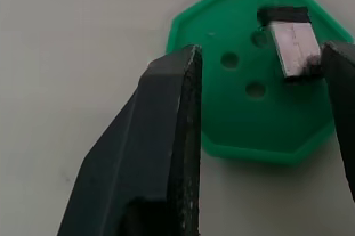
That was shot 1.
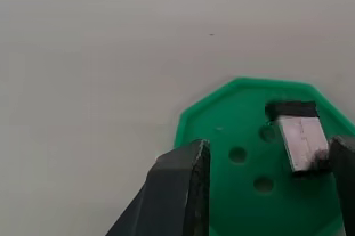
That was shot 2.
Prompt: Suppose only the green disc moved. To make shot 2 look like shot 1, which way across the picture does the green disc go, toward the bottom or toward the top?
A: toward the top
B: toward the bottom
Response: A

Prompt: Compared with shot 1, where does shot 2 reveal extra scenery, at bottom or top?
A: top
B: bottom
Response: A

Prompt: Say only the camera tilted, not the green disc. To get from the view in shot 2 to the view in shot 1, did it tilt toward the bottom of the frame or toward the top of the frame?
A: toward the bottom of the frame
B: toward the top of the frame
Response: A

